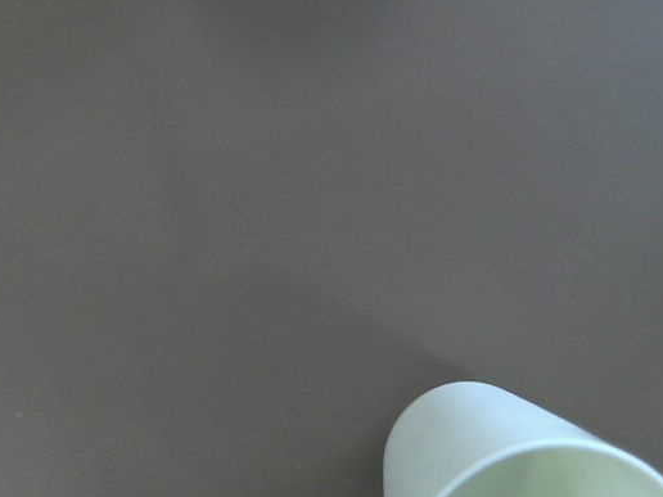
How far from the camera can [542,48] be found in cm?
21.2

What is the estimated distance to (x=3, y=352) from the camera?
0.680 feet

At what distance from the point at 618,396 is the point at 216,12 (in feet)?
0.664

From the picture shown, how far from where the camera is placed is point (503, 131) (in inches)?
8.40

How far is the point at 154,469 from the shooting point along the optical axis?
0.701 ft

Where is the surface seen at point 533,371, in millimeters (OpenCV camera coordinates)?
(76, 46, 221)

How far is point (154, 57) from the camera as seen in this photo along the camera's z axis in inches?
8.00

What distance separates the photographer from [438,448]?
0.180m

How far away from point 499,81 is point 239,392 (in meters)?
0.145

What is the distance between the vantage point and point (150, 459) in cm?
21.3

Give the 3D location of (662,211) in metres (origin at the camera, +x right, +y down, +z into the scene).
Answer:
(0.124, -0.014, 0.220)

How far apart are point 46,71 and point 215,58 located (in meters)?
0.055

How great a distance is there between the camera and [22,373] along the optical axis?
0.208 m

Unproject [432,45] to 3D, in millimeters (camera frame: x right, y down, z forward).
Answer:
(36, -72, 209)

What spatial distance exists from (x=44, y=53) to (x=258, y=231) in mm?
92

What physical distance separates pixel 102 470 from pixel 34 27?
153 millimetres

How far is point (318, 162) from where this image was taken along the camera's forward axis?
0.210 meters

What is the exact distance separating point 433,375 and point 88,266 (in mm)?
128
